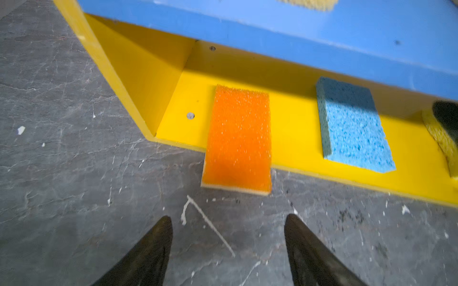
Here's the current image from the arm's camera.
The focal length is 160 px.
Looking down the gripper's axis, the fingertips are behind the blue sponge @ (x=355, y=144) by four inches.
Relative to the end effector, the rectangular orange foam sponge @ (x=237, y=162) falls on the right.
The approach depth from the fingertips to the rectangular orange foam sponge @ (x=237, y=162) is about three inches.
